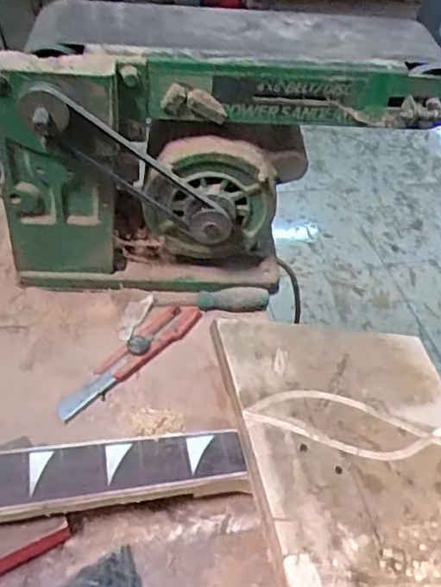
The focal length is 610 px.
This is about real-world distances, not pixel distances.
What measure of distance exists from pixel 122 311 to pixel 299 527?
309 millimetres

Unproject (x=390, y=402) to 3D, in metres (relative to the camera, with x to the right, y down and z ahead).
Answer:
(0.170, 0.109, 0.616)

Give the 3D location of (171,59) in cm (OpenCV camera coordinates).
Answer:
(-4.4, -20.7, 54.4)

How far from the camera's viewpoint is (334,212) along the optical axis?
196.6cm

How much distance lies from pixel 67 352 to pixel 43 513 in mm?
198

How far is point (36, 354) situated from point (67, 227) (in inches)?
5.35

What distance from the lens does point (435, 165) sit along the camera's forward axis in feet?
7.32

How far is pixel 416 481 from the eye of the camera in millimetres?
558

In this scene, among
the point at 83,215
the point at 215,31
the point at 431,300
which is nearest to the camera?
the point at 215,31

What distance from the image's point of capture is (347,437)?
562 mm

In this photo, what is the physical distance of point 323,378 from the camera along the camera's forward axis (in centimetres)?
60.0

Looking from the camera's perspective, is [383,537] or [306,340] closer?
[383,537]

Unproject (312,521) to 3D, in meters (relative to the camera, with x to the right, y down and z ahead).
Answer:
(0.073, 0.180, 0.486)

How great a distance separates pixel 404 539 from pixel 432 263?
1443 millimetres

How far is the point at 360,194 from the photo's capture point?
2.05 meters

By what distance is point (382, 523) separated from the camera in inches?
20.13

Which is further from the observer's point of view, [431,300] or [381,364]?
[431,300]

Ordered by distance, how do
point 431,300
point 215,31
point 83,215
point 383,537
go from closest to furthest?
point 383,537 → point 215,31 → point 83,215 → point 431,300

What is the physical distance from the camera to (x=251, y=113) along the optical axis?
581 mm

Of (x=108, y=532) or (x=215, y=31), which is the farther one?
(x=215, y=31)

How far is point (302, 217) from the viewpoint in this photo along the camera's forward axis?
6.337 ft

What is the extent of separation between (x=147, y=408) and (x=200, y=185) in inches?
9.01

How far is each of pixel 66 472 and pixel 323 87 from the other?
1.329 feet
